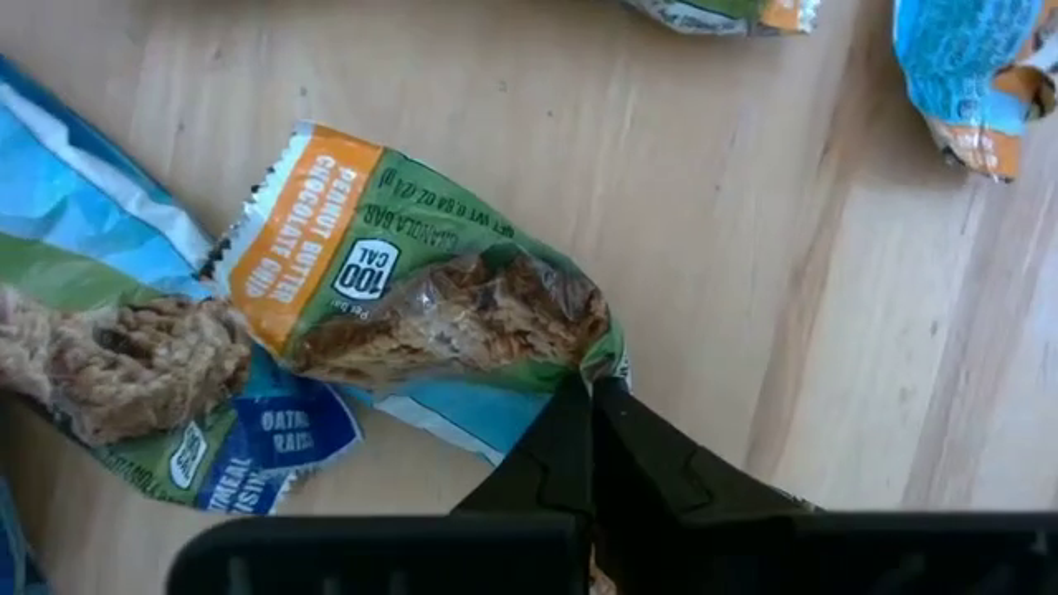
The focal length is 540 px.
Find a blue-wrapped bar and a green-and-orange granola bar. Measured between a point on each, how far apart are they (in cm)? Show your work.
Blue-wrapped bar: pixel (100, 331), depth ≈ 8.4 cm
Green-and-orange granola bar: pixel (433, 311), depth ≈ 8.8 cm
Difference in the image plane ≈ 5.3 cm
Depth difference = 8.8 - 8.4 = 0.4 cm
Straight-line distance = sqrt(difference in the image plane^2 + depth difference^2) = sqrt(5.3^2 + 0.4^2) = 5.3 cm
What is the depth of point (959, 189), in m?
0.129
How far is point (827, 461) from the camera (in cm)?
12.9
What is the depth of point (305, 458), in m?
0.091
